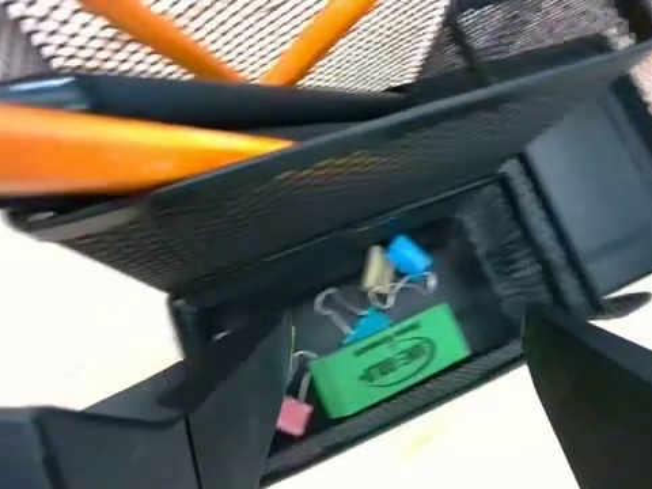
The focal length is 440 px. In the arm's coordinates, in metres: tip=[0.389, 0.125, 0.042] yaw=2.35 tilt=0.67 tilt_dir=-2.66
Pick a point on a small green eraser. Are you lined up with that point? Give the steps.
Small green eraser: pixel (389, 356)
Spot straight below the gripper: (378, 338)
Gap right in the picture ≈ 0.004 m
Gap up in the picture ≈ -0.006 m
Picture right, in the arm's axes = (cos(yaw), sin(yaw)) = (cos(2.35), sin(2.35)) = (-0.703, 0.711)
Picture up, in the arm's axes = (-sin(yaw), cos(yaw)) = (-0.711, -0.703)
Move = gap right × picture right + gap up × picture up = 0.004 × (-0.703, 0.711) + (-0.006) × (-0.711, -0.703) = (0.001, 0.007) m
Goal = tip + move = (0.389, 0.125) + (0.001, 0.007) = (0.390, 0.132) m
Distance to move = √(0.001² + 0.007²) = 0.007 m
Lined up (within 0.02 m)? 0.007 < 0.02, so yes
